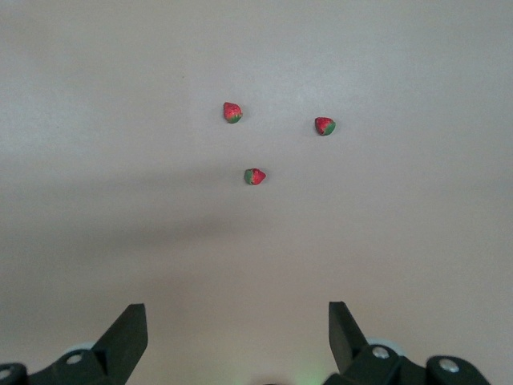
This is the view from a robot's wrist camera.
Operator: Move the jaws to point at the small red strawberry @ (232, 110): how far each way? Report lengths in cm. A rough figure will do. Format: JSON Positive means right and down.
Robot: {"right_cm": -3, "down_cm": -16}
Operator: What's the distance from my viewpoint to the small red strawberry @ (232, 110)? Report lengths in cm. A rough figure will do. Format: JSON
Robot: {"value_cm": 55}
